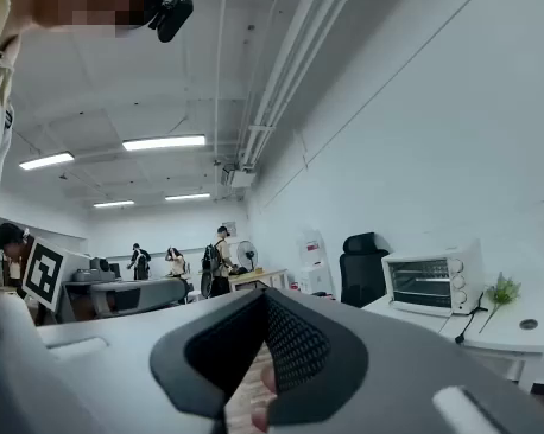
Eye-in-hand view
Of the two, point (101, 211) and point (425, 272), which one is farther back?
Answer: Point (101, 211).
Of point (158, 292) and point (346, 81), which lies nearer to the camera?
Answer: I'd say point (158, 292).
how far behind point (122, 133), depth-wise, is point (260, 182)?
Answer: The gap is 1.70 meters.
